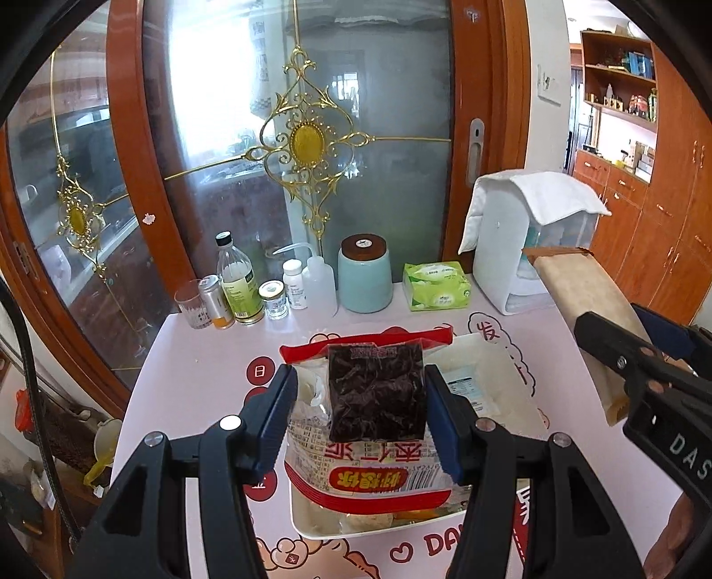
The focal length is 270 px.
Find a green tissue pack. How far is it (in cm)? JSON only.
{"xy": [438, 285], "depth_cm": 51.7}
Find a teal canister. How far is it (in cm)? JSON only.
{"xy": [365, 276], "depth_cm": 49.6}
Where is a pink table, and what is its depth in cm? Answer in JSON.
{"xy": [200, 369], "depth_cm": 45.4}
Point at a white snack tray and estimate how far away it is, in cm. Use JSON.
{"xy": [516, 392], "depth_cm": 31.7}
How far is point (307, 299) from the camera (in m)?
0.53
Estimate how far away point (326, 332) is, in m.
0.52
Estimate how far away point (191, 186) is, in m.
0.43
